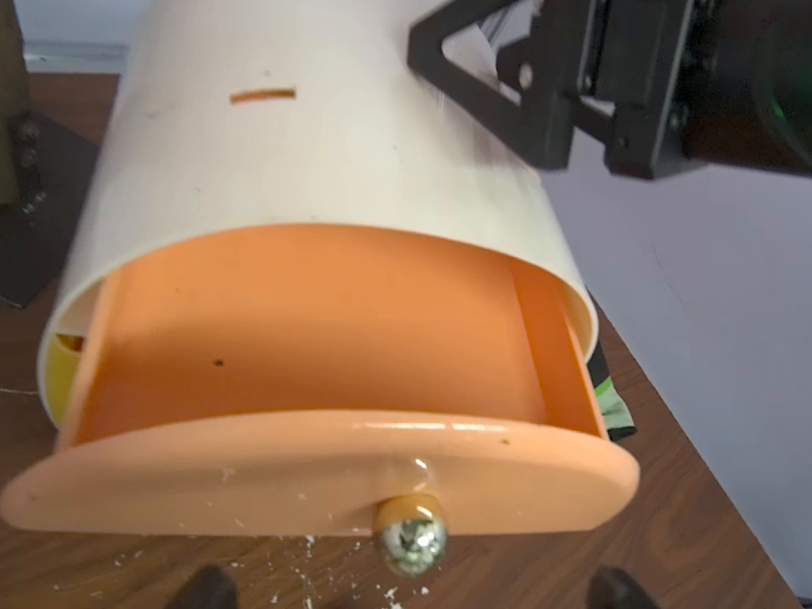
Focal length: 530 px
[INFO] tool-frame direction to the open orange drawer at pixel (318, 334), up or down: down
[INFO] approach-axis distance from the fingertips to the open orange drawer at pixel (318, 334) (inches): 4.5
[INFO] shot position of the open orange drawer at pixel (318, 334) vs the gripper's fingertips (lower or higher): higher
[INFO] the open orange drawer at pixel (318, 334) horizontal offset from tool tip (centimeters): left by 3.4
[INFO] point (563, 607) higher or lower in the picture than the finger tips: lower
